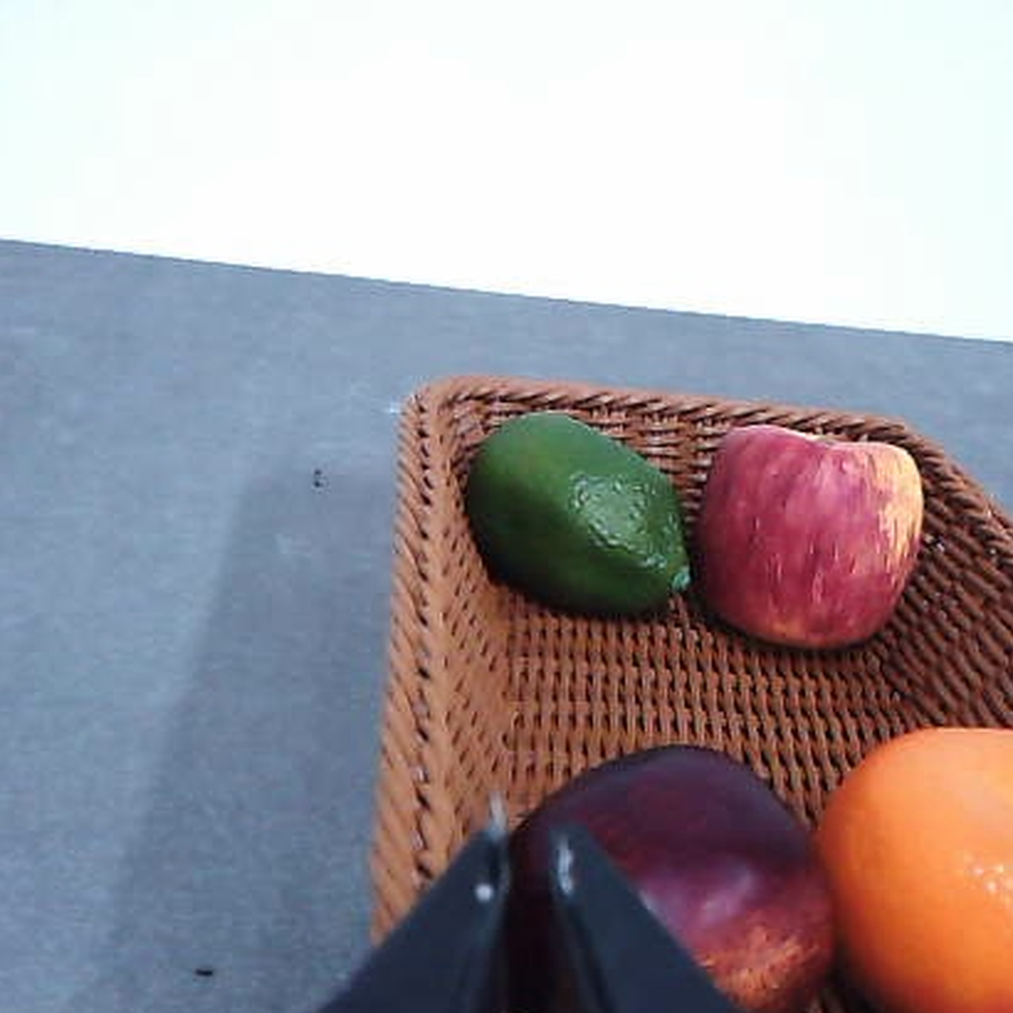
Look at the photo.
For my lab report, what is the width of the dark red apple seen at (809, 525)? 6.7 centimeters
For my lab report, what is the width of the green fruit? 7.8 centimeters
Estimate the distance that separates the basket seen at (517, 693) and the dark red apple seen at (809, 525). 10.1 centimeters
So how far away from us is the basket in this picture? 33.7 centimeters
